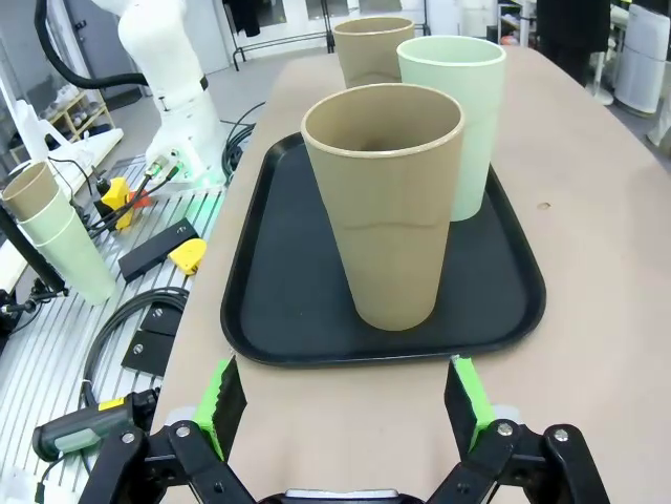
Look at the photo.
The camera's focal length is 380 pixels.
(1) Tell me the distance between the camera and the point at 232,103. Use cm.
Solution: 286.0cm
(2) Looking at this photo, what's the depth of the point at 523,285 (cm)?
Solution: 28.8cm
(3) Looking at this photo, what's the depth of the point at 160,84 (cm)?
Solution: 59.2cm
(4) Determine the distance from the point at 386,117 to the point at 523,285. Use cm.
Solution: 17.4cm
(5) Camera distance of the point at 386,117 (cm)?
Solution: 22.8cm
